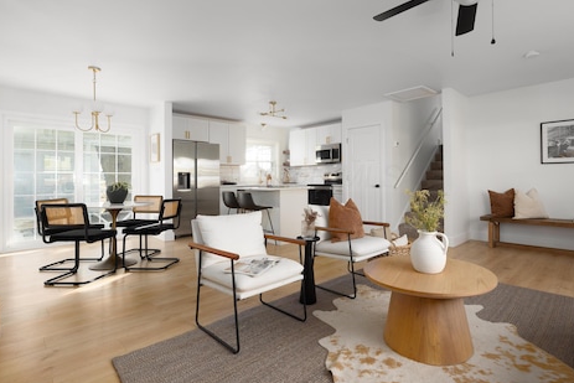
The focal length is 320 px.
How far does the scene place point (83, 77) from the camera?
449 centimetres

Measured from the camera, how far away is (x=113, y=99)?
571 cm

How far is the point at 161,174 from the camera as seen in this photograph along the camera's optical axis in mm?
5924

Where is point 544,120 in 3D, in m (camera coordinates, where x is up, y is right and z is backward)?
(1.07, 3.92, -4.32)

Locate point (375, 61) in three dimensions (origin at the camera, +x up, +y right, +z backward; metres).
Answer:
(1.57, 1.08, -3.63)

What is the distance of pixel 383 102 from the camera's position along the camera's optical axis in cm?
552

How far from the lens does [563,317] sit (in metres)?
2.24

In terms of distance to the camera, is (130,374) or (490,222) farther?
(490,222)

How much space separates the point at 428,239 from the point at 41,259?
5.04m

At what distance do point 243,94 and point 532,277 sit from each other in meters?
4.66

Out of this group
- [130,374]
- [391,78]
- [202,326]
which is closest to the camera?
[130,374]

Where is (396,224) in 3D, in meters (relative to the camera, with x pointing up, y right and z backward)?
(-0.59, 1.98, -5.50)

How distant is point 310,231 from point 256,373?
4.91 ft

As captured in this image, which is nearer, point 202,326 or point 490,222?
point 202,326

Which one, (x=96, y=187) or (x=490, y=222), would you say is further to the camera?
(x=96, y=187)

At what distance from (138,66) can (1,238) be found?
134 inches

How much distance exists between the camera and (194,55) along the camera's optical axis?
11.8ft

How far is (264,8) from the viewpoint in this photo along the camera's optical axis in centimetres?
255

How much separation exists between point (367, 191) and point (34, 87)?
18.2 ft

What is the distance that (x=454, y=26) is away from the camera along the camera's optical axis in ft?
8.84

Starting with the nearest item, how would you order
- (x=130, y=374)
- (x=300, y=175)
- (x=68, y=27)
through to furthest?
(x=130, y=374), (x=68, y=27), (x=300, y=175)

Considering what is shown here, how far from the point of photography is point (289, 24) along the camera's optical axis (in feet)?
9.19

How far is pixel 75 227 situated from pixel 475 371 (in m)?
3.94
